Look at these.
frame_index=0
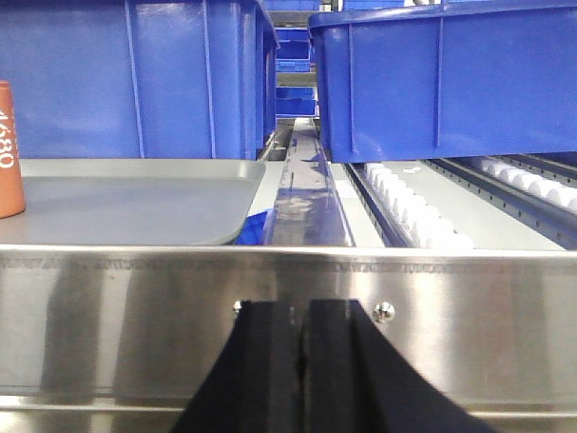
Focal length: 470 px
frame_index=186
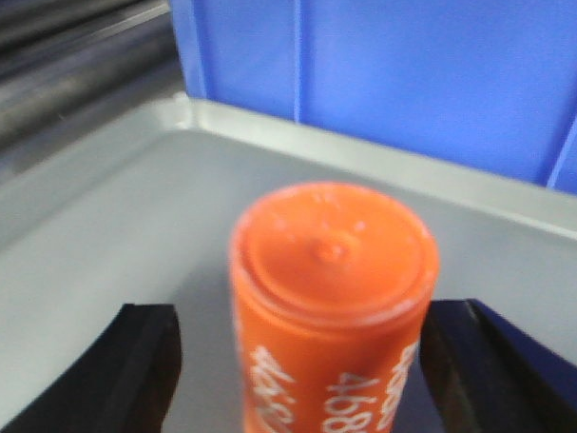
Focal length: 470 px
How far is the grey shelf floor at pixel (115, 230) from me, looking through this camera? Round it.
~0.22 metres

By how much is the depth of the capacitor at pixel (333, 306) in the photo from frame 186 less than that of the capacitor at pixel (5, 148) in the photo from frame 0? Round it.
0.20 metres

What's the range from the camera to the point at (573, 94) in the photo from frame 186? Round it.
~0.20 metres

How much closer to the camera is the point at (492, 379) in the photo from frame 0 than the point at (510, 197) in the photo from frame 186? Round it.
0.04 metres

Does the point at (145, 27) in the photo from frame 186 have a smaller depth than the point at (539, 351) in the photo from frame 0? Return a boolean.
False

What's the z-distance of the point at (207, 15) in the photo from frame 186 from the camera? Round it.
~0.26 metres

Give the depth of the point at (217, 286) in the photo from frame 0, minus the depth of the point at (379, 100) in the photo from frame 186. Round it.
-0.06 metres

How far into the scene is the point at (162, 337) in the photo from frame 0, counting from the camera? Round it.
~0.19 metres

